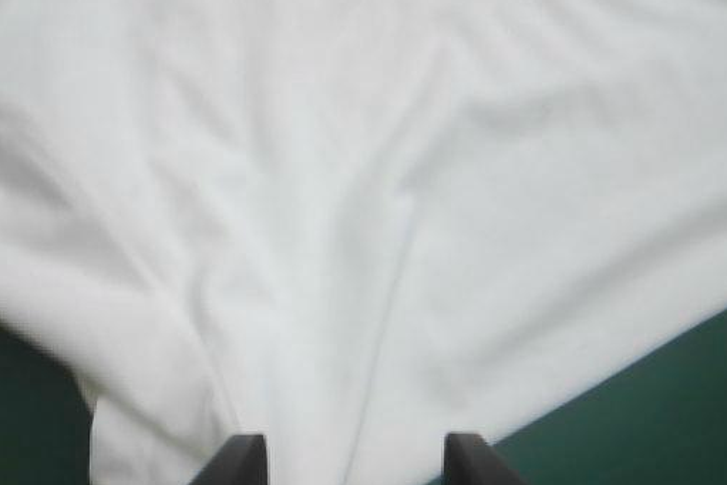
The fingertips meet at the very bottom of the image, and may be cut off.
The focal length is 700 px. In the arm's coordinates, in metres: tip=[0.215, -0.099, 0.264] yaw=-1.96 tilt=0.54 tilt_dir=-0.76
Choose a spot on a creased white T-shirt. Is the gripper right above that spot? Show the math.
Creased white T-shirt: pixel (352, 226)
Spot straight below the gripper: (268, 434)
Error right in the image ≈ 0.039 m
Error up in the image ≈ 0.090 m
Image right, in the arm's axes = (cos(yaw), sin(yaw)) = (cos(-1.96), sin(-1.96)) = (-0.379, -0.925)
Image up, in the arm's axes = (-sin(yaw), cos(yaw)) = (0.925, -0.379)
Move = error right × image right + error up × image up = 0.039 × (-0.379, -0.925) + 0.090 × (0.925, -0.379) = (0.068, -0.070) m
Target = tip + move = (0.215, -0.099) + (0.068, -0.070) = (0.283, -0.169) m
Length of the move = √(0.068² + (-0.070)²) = 0.098 m
Lined up (within 0.02 m)? 0.098 ≥ 0.02, so no
